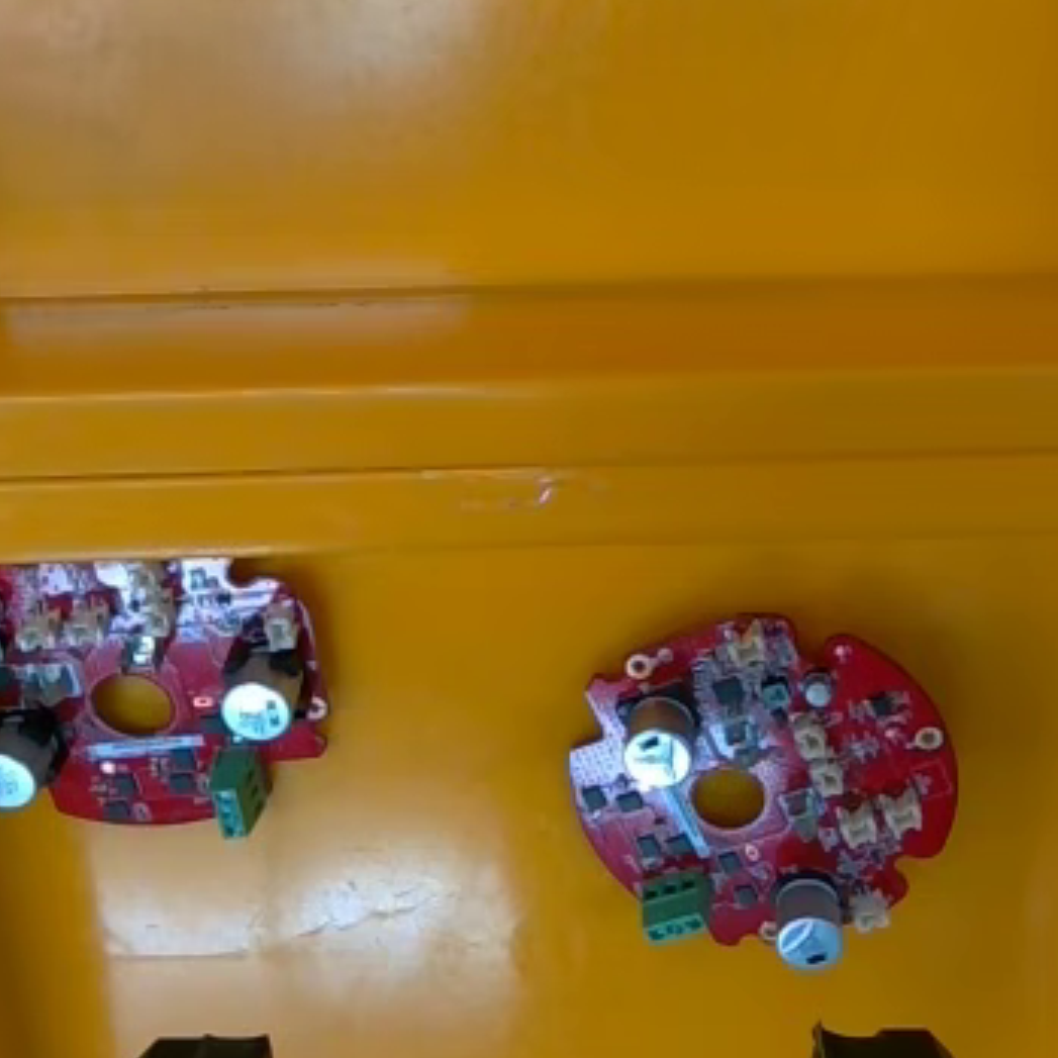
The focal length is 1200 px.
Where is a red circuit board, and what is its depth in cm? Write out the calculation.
Position in the image: (871, 771)
Opposite edges: (573, 799), (953, 756)
Size in pixels = sqrt((953 - 573)**2 + (799 - 756)**2) = 382 px
Actual size ~ 9.1 cm
Distance from the camera = focal length * actual size / size in pixels = 1200 * 9.1 / 382 = 28.6 cm
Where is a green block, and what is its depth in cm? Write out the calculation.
Position in the image: (665, 907)
Opposite edges: (641, 906), (710, 906)
Size in pixels = 710 - 641 = 69 px
Actual size ~ 1.7 cm
Distance from the camera = focal length * actual size / size in pixels = 1200 * 1.7 / 69 = 29.6 cm
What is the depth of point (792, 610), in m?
0.281
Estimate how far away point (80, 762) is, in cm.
28.6
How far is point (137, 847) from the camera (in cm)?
30.1
